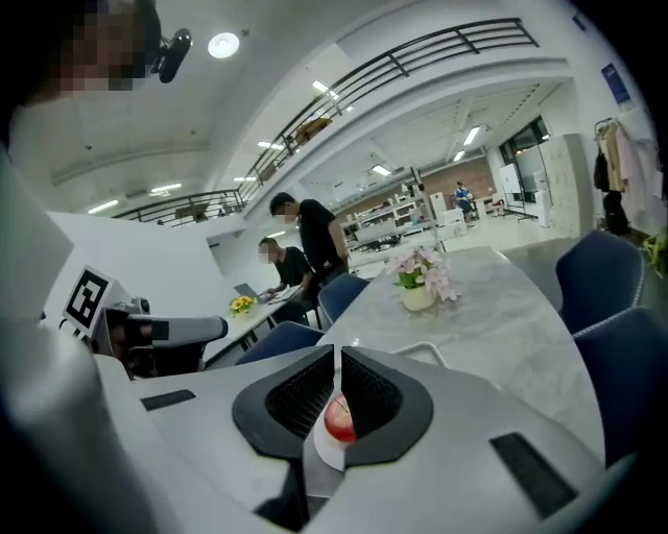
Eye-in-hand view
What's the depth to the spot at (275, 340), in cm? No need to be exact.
Roughly 53 cm from the viewpoint.
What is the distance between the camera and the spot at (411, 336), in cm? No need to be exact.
It's roughly 38 cm from the lens.
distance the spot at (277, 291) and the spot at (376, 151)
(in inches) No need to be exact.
It's about 135 in.
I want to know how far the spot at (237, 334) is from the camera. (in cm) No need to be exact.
About 84 cm from the camera.
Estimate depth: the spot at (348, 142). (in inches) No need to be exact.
I'd say 83 in.
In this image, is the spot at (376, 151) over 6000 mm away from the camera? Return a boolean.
False
